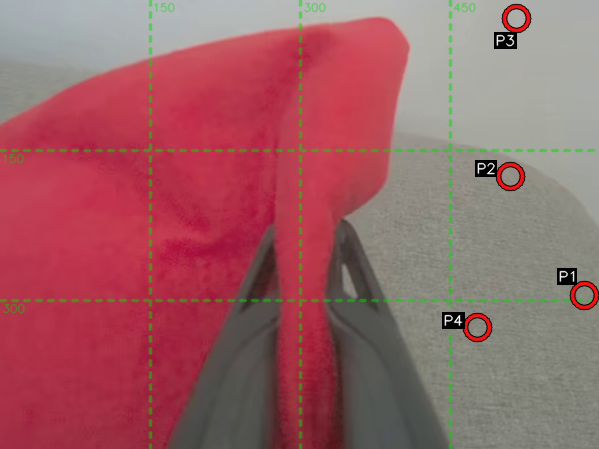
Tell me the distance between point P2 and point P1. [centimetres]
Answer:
That's roughly 10.2 cm.
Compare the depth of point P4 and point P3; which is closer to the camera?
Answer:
The closer one is point P4.
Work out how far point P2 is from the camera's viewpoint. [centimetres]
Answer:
The camera is 33.3 cm from point P2.
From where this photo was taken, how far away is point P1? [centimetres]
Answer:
I'd say 26.1 cm.
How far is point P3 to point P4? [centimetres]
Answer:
Somewhere around 26.7 cm.
